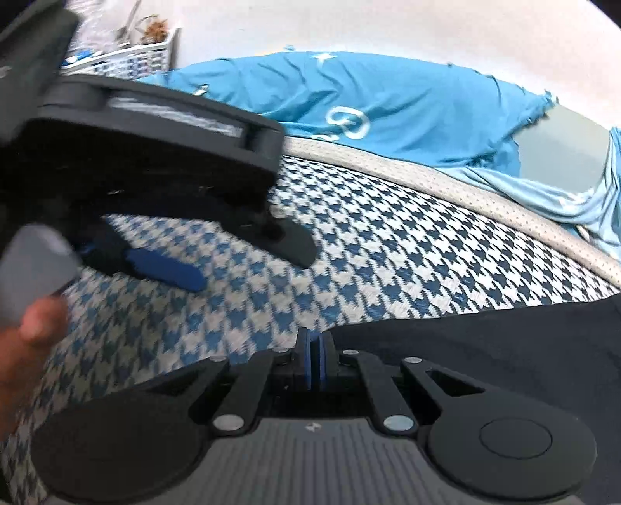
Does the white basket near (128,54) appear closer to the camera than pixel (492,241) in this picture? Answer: no
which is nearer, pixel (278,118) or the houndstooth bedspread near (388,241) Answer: the houndstooth bedspread near (388,241)
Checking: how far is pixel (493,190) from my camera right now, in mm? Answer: ~297 millimetres
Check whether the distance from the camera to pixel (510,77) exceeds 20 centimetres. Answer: yes
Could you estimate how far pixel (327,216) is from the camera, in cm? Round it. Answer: ~29 centimetres
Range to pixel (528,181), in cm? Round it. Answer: ~27 centimetres
